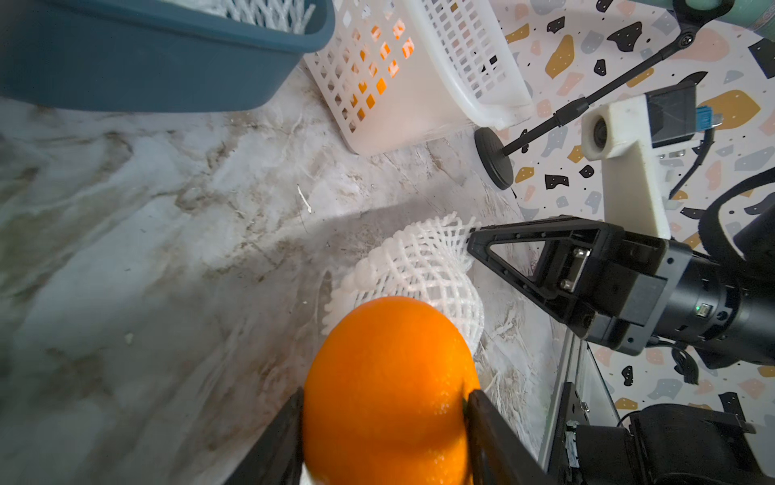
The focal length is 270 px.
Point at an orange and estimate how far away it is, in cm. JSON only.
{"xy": [391, 379], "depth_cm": 7.9}
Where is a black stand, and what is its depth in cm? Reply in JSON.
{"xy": [493, 154], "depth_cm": 45.9}
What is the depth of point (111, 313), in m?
0.100
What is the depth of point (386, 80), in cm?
15.7
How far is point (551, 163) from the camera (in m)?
0.544
